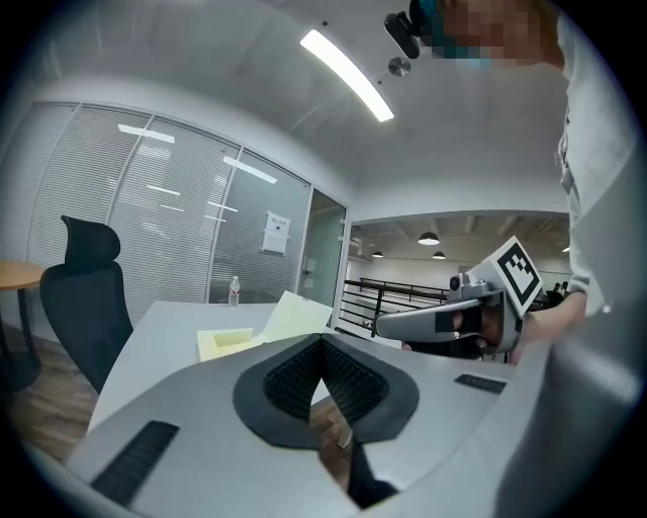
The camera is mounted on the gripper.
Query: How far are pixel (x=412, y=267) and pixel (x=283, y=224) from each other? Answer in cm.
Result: Close to 492.1 centimeters.
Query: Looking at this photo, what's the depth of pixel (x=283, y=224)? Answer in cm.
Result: Looks like 183.5 centimeters.
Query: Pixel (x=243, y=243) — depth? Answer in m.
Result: It's about 1.510 meters away.
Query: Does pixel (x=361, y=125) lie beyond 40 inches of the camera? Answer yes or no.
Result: Yes
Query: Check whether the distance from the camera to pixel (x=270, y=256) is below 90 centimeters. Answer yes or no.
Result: No
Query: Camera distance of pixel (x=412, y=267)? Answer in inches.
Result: The camera is 195.0 inches from pixel (x=412, y=267).
